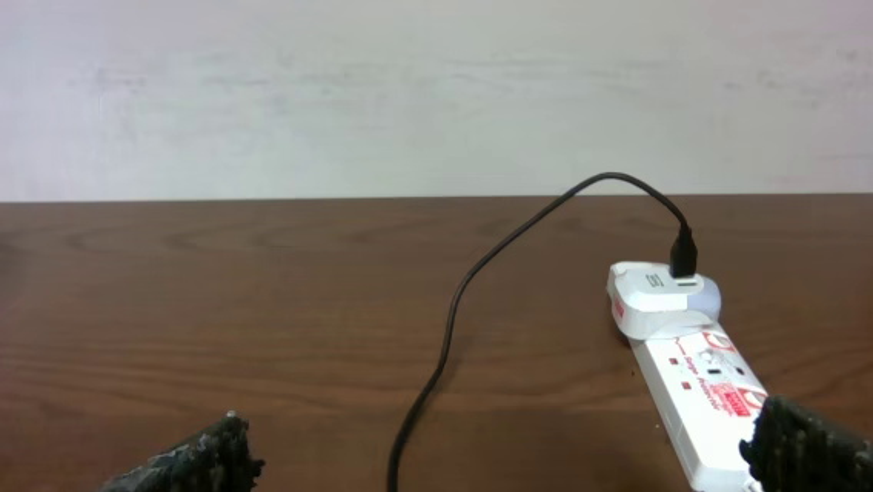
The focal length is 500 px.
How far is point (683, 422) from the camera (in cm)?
27.9
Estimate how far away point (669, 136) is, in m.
0.587
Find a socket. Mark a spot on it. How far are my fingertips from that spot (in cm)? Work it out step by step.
Where the fingertips would meet: at (486, 457), depth ≈ 9.5 cm
Socket: at (700, 389), depth ≈ 29.6 cm
Forward = object depth - fingertip depth = 29.6 - 9.5 = 20.1 cm
Right of the fingertips ≈ 12.7 cm
Down from the fingertips ≈ 3.4 cm
Total distance = √(forward² + right² + down²) = √(20.1² + 12.7² + 3.4²) = 24.0 cm
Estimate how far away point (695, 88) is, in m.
0.559
